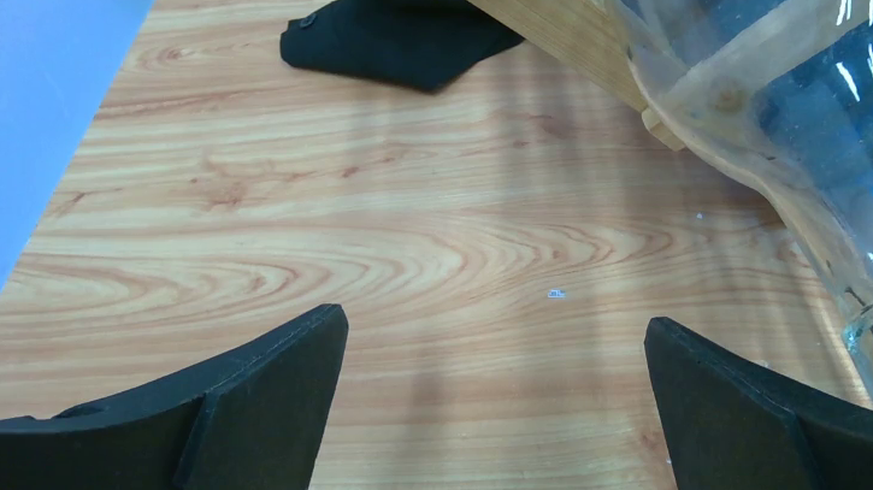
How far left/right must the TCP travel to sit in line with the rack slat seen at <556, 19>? Should be 16 millimeters to the right.
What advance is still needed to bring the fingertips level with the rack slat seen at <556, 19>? I'd say 62 millimeters.
